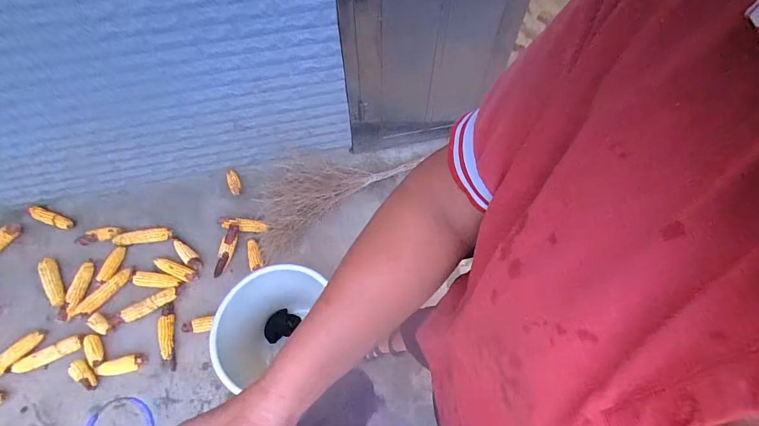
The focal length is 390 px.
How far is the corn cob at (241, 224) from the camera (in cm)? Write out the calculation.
Endpoints: (219, 222), (268, 227)
Actual size ≈ 17.8 cm
Apparent size = √((268 − 219)² + (227 − 222)²) = 49 px
Distance = focal length × actual size / apparent size = 390 × 17.8 / 49 = 141.7 cm
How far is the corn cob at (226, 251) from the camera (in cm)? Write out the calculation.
Endpoints: (234, 224), (219, 276)
Actual size ≈ 18.9 cm
Apparent size = √((234 − 219)² + (276 − 224)²) = 54 px
Distance = focal length × actual size / apparent size = 390 × 18.9 / 54 = 136.5 cm
